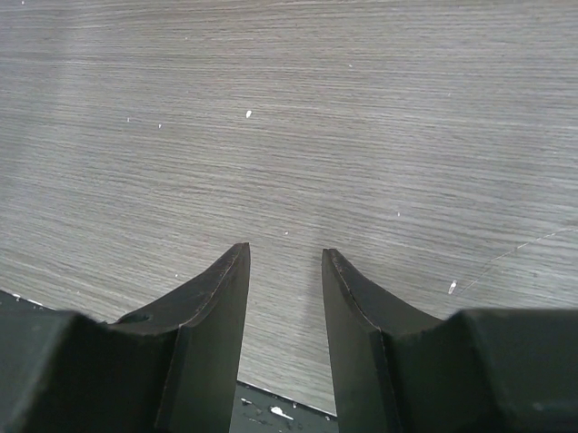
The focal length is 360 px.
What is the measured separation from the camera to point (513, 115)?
0.214m

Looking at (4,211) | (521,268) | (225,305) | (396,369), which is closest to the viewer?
(396,369)

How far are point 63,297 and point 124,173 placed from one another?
0.386 feet

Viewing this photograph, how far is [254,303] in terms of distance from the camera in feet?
0.814

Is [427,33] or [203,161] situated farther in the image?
[203,161]

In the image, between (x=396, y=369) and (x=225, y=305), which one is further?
(x=225, y=305)

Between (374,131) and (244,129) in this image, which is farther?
(244,129)

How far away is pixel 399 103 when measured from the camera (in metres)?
0.236

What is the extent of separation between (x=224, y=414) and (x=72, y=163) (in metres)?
0.300

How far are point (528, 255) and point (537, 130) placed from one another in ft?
0.246

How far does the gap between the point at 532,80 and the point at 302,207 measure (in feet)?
0.532

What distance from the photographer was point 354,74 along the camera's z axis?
0.248 metres

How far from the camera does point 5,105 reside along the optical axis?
35.6 centimetres

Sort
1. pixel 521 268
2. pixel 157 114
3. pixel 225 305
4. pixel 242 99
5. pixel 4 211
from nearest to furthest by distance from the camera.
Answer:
pixel 225 305 → pixel 521 268 → pixel 242 99 → pixel 157 114 → pixel 4 211

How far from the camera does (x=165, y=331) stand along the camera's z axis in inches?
2.34

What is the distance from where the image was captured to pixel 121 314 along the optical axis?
0.276 meters

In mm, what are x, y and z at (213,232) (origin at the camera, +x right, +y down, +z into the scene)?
(-57, 12, 266)

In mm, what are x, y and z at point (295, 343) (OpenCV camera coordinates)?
(4, 84, 236)

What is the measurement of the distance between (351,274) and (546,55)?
0.675 feet

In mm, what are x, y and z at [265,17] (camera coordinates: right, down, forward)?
(-18, -156, 277)

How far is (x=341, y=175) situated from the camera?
0.793ft

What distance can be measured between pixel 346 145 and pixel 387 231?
0.065m

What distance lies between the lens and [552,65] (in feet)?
0.693
